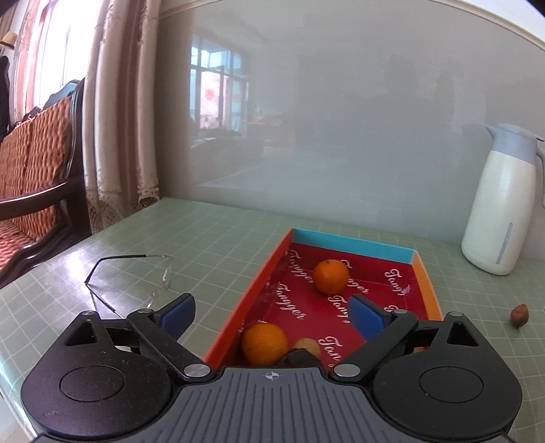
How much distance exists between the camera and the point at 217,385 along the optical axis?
0.053 m

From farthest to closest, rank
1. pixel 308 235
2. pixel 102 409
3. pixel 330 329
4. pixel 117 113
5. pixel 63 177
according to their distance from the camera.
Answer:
pixel 63 177 → pixel 117 113 → pixel 308 235 → pixel 330 329 → pixel 102 409

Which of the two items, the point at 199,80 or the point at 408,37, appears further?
the point at 199,80

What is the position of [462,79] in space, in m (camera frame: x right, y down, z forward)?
(0.374, -0.291, 0.342)

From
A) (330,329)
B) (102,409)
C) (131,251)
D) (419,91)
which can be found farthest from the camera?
(419,91)

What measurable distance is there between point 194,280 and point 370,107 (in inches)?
17.06

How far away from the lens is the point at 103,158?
50.5cm

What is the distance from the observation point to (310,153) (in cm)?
50.8

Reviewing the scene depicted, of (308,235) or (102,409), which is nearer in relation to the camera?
(102,409)

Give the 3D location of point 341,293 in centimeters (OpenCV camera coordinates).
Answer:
(8.3, 8.5, 28.9)

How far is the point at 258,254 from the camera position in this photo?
1.204 ft

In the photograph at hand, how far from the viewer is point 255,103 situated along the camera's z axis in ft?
1.674

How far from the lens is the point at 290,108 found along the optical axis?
1.611 ft

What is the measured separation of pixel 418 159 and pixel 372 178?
4.14 inches

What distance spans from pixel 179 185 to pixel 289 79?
382 millimetres

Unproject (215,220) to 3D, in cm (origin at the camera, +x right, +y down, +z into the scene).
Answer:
(-10.7, -0.2, 47.9)

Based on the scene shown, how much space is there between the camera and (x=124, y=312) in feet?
0.754

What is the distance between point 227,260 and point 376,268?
0.201 meters

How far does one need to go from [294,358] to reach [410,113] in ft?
1.541

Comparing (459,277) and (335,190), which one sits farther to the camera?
(335,190)

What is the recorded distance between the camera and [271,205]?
0.574 meters

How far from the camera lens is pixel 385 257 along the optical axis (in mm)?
295

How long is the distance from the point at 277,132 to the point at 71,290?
46.9 centimetres
